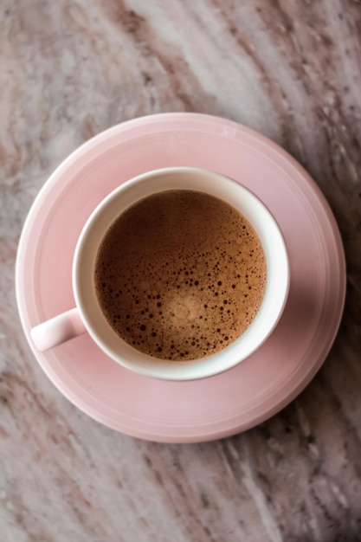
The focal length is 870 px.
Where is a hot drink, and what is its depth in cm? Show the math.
Location: (181, 274)
Endpoints: (106, 316), (255, 233)
Size in the image = sqrt((255 - 106)**2 + (316 - 233)**2) = 171 px
True size ~ 7.3 cm
Depth = focal length * true size / size in the image = 870 * 7.3 / 171 = 37.1 cm
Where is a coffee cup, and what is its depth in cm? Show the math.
Location: (176, 276)
Endpoints: (32, 338), (280, 231)
Size in the image = sqrt((280 - 32)**2 + (338 - 231)**2) = 270 px
True size ~ 11.5 cm
Depth = focal length * true size / size in the image = 870 * 11.5 / 270 = 37.1 cm
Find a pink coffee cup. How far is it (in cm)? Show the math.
Location: (87, 283)
Endpoints: (31, 335), (279, 229)
Size in the image = sqrt((279 - 31)**2 + (335 - 229)**2) = 270 px
True size ~ 10.5 cm
Depth = focal length * true size / size in the image = 870 * 10.5 / 270 = 33.8 cm
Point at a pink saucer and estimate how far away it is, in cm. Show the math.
Location: (224, 389)
Endpoints: (115, 126), (250, 425)
Size in the image = sqrt((250 - 115)**2 + (425 - 126)**2) = 328 px
True size ~ 13.9 cm
Depth = focal length * true size / size in the image = 870 * 13.9 / 328 = 36.9 cm
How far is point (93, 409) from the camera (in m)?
0.37
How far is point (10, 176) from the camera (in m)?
0.40
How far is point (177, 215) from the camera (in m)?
0.37
